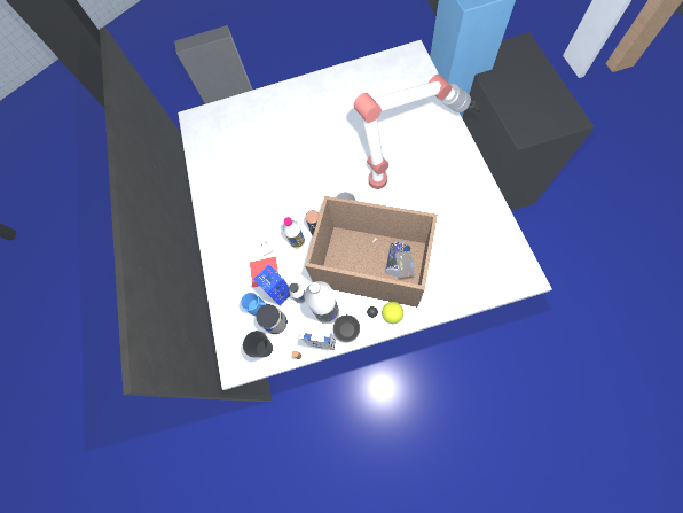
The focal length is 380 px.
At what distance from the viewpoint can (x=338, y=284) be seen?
131.8 centimetres

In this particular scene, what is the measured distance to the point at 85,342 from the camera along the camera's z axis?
7.661 feet

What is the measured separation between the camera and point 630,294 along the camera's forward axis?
216.7 centimetres

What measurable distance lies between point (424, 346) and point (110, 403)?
72.40 inches

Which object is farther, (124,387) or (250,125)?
(250,125)

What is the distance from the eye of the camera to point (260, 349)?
4.422 ft

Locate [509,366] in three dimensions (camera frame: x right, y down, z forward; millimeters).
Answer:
(908, 595, 2081)

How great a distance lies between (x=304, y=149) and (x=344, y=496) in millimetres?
1699

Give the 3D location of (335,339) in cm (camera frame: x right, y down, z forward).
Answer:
(-2.2, 28.4, 131.2)

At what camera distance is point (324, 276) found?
4.157ft

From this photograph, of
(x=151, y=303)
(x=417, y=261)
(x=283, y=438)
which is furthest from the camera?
(x=283, y=438)

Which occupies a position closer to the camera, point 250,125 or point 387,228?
point 387,228

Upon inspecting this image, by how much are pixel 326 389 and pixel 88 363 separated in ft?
4.782

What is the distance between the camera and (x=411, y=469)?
76.38 inches

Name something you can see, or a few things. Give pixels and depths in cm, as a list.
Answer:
- bottle [293, 233]: 136.2 cm
- bowl [346, 328]: 134.9 cm
- box [318, 337]: 118.2 cm

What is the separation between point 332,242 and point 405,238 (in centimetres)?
27.5

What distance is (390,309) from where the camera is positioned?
1.295 metres

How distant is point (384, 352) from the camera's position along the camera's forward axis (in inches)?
85.12
